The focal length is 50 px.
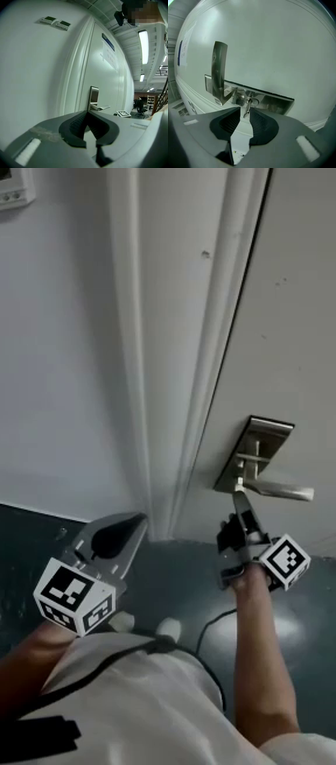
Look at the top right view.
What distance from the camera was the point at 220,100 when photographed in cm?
9.2

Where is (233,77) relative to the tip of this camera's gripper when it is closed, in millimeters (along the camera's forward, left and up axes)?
(25, 29, 72)

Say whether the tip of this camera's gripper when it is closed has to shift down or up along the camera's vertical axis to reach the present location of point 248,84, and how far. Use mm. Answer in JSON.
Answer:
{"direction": "up", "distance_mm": 51}

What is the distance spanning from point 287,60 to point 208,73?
0.814ft

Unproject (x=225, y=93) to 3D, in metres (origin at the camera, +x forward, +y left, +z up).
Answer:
(0.122, 0.071, -0.027)

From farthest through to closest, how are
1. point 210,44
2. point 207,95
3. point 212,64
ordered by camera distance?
1. point 207,95
2. point 210,44
3. point 212,64

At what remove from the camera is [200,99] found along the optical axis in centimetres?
18.5

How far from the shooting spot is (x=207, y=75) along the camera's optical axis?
13.9 centimetres

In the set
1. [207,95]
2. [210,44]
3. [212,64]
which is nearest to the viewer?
[212,64]

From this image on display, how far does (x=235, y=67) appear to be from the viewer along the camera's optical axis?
0.122 metres

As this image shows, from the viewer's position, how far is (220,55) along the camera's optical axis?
73 mm

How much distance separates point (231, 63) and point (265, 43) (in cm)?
9.7

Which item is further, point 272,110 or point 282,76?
point 272,110

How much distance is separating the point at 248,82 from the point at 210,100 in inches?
8.09

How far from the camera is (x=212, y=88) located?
80 mm

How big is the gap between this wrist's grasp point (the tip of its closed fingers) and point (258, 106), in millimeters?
62

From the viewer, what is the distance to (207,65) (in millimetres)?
129

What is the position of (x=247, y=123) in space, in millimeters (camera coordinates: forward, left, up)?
(170, 15, -162)

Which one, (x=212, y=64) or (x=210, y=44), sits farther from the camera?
(x=210, y=44)

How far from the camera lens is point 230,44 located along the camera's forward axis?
0.104 m

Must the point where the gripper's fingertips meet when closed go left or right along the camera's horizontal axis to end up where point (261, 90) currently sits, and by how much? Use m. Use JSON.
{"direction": "right", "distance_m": 0.047}

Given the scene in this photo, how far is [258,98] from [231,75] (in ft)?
0.327

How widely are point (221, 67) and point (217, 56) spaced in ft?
0.074

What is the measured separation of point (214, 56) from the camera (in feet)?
0.222

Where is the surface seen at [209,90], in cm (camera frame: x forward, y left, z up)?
(14.8, 16.3, -2.4)

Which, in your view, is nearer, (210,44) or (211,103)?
(210,44)

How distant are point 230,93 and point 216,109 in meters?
0.149
